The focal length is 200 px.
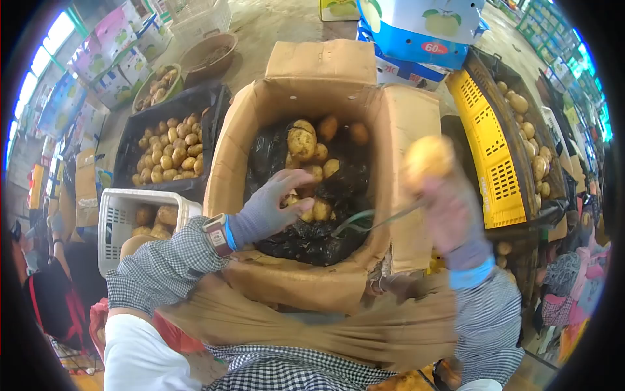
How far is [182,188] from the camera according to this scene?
0.52m

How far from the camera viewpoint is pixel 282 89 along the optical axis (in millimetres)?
486

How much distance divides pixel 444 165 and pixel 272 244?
48.2cm

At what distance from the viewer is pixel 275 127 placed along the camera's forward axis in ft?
1.91

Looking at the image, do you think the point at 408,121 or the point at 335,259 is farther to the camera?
the point at 335,259

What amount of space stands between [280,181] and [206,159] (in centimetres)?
33.3

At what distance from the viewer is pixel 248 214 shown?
0.908ft

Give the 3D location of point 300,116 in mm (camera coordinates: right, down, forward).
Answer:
(-38, -236, 613)

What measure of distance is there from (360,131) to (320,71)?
0.24 meters

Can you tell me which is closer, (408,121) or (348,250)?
(408,121)

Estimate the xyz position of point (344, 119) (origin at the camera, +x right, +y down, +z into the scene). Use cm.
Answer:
(11.0, -24.5, 65.6)

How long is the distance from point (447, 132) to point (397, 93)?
1.054 ft

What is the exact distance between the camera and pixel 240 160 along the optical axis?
1.676ft

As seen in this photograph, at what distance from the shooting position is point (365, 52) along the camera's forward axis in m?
0.42

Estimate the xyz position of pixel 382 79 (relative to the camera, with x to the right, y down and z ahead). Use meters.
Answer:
(0.241, -0.383, 0.586)

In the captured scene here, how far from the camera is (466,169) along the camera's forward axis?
51.6 centimetres

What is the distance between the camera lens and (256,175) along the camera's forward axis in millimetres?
543

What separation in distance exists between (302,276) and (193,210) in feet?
1.20

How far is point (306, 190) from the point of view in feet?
2.20

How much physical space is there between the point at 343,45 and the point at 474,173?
57.2 centimetres
